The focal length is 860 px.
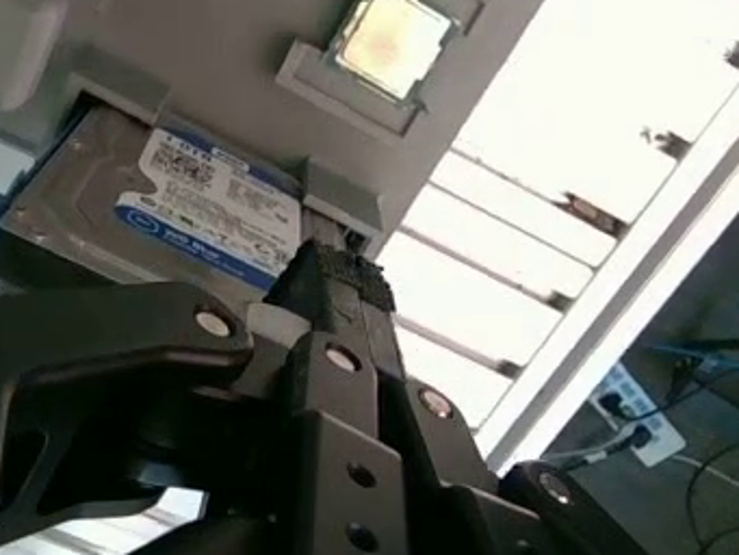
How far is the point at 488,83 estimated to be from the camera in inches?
13.53

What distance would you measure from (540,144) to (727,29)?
79 mm

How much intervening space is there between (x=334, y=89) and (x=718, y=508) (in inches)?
56.86

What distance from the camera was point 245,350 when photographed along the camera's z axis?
0.11 metres

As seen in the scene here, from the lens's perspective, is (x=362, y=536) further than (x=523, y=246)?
No

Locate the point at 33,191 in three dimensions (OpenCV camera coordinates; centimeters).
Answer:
(-8.8, -2.2, 21.8)

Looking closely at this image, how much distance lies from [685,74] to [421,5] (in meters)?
0.11

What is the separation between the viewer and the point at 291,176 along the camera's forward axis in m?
0.34

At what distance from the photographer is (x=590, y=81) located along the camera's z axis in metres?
0.35

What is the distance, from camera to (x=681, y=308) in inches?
54.01

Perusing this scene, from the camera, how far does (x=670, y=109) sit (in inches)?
14.24

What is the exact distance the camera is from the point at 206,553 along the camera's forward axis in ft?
0.27

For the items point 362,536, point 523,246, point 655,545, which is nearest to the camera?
point 362,536

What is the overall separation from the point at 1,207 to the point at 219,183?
0.10 m

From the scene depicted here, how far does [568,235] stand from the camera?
0.38 metres

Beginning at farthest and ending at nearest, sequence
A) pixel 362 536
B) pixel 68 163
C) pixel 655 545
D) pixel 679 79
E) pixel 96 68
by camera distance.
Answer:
pixel 655 545 > pixel 679 79 > pixel 96 68 > pixel 68 163 > pixel 362 536

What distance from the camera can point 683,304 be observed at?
136.8cm

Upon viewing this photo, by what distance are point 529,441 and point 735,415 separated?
1.11 metres

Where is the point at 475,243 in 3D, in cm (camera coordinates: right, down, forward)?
(4.5, -1.4, 38.1)

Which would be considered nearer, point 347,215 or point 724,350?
point 347,215

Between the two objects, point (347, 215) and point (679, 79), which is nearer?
point (347, 215)

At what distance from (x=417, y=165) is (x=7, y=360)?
27.9 centimetres

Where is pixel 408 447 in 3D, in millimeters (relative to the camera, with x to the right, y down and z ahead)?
(5, 24, 122)
